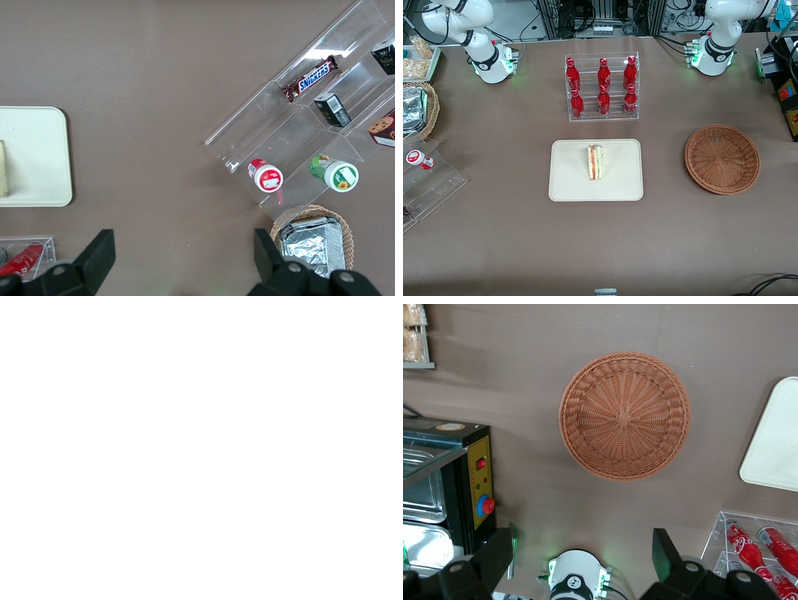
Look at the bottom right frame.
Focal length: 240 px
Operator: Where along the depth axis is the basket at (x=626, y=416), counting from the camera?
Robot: 0.569m
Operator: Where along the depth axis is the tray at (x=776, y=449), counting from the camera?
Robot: 0.581m
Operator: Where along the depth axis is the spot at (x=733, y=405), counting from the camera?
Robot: 0.555m
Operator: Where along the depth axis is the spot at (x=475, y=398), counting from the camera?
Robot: 0.593m
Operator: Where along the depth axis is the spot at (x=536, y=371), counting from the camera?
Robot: 0.560m
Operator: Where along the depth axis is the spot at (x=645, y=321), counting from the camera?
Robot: 0.507m
